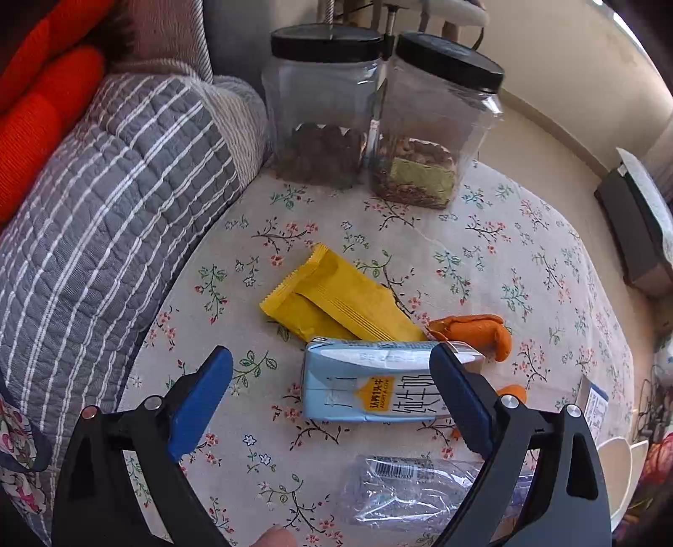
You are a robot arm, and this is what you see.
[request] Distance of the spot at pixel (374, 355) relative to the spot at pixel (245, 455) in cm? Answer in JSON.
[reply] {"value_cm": 12.7}
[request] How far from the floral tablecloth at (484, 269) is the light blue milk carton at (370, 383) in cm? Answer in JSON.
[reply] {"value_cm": 16.9}
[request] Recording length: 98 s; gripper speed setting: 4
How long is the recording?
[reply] 98 s
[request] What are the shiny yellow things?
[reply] They look like sealed yellow packets.
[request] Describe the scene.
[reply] A table covered with a flowered cloth holds two clear jars with black lids, yellow packets, a light blue carton, an orange object and a clear plastic package. A grey and white striped quilted fabric lies to the left, and two dark gripper fingers reach in from the bottom.
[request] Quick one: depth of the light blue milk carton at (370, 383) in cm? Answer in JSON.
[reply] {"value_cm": 15.0}
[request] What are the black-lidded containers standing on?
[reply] The table with the floral cloth.
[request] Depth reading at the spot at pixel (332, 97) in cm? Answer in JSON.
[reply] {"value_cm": 17.1}
